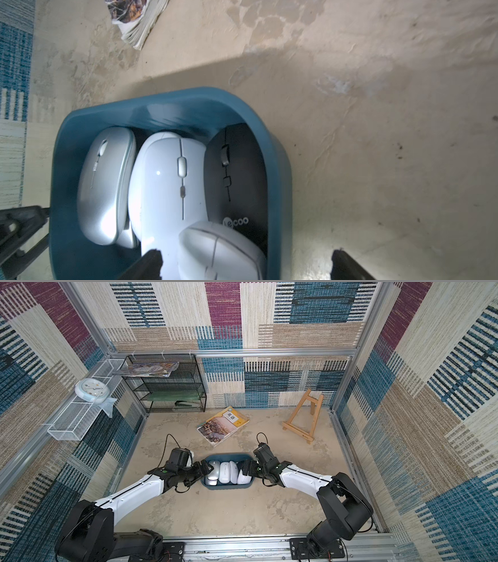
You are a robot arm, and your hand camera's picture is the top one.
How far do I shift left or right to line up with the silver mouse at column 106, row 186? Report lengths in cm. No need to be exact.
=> Close to 12 cm left.
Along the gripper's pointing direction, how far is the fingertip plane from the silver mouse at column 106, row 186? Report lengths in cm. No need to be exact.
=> 7 cm along the approach axis.
